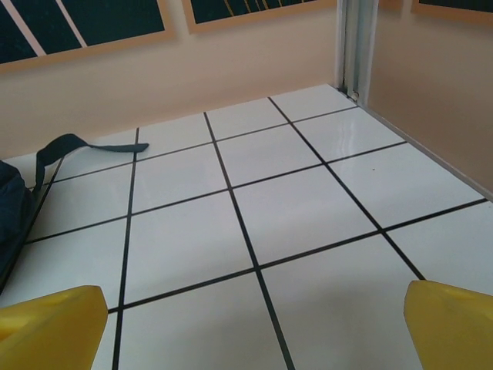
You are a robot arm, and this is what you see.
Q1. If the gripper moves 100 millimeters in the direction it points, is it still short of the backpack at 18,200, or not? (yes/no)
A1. yes

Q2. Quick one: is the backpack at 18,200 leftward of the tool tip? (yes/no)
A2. yes

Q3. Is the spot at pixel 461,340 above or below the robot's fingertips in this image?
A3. below

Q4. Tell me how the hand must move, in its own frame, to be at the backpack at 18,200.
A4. left: 206 millimeters, down: 58 millimeters, forward: 167 millimeters

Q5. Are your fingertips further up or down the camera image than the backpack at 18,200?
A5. down

